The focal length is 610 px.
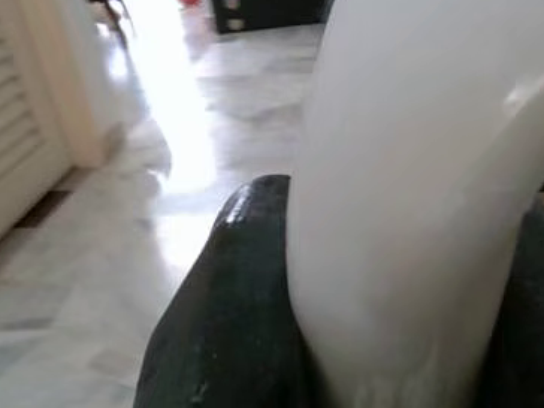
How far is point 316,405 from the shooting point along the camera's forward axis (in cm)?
6.7

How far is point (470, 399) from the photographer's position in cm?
6.7

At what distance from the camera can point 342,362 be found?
62 mm

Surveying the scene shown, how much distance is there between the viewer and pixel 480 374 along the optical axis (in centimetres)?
6.5

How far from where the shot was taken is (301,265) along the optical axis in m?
0.063

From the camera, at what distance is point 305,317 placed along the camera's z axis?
0.063 metres

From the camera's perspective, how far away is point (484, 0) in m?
0.075

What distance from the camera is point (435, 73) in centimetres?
8.0

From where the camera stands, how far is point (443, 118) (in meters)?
0.080
